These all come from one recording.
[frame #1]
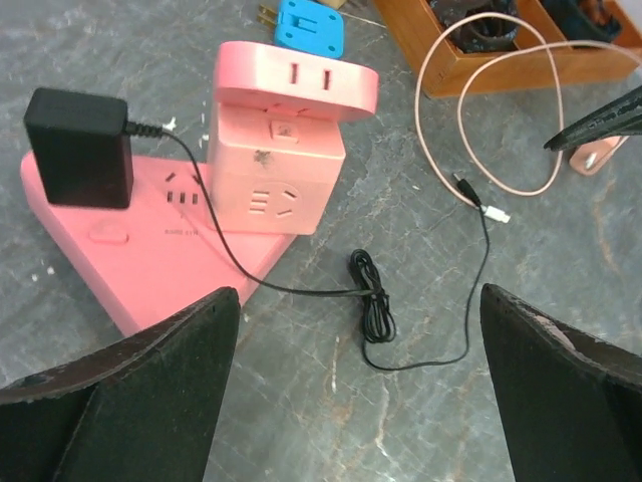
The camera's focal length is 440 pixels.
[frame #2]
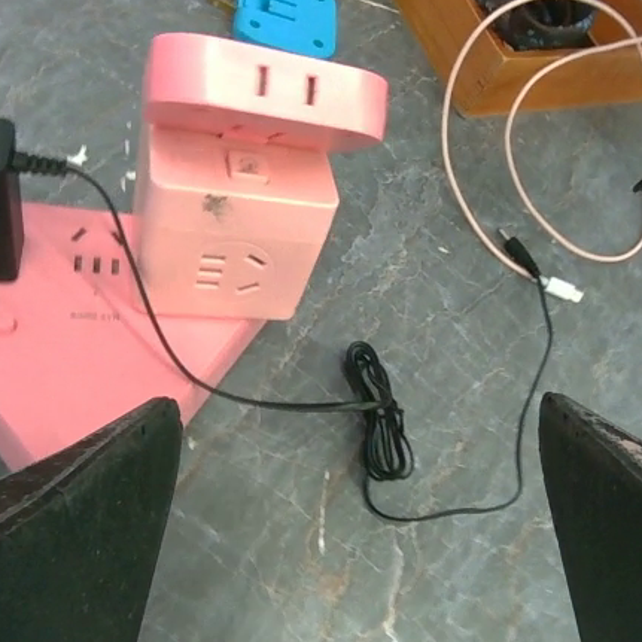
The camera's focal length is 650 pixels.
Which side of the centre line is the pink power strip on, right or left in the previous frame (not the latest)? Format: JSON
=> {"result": "left"}
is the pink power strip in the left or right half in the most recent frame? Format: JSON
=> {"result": "left"}
